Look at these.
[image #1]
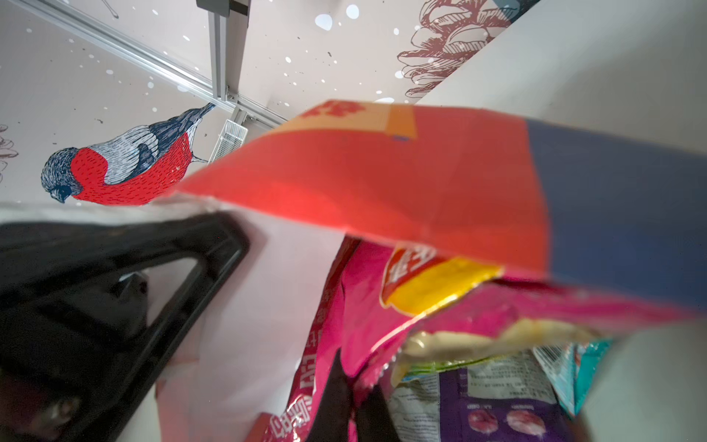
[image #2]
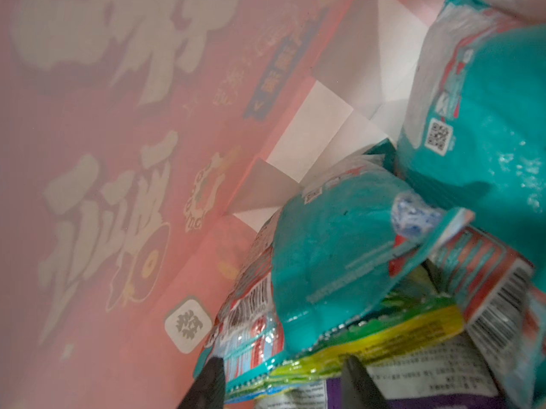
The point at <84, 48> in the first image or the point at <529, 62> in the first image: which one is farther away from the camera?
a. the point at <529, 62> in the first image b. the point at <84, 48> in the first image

b

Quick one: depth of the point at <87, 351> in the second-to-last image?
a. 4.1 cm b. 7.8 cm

b

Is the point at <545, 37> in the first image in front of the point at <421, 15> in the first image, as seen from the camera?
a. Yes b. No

a

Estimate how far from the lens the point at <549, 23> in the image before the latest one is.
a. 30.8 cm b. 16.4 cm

a

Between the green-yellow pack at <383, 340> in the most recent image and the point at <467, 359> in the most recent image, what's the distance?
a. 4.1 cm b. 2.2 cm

a

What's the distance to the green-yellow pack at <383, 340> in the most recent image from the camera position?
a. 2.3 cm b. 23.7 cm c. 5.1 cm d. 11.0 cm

d

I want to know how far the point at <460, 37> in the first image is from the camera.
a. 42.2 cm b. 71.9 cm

a

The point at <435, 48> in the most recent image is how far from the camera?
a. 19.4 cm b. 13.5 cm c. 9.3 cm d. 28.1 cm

b

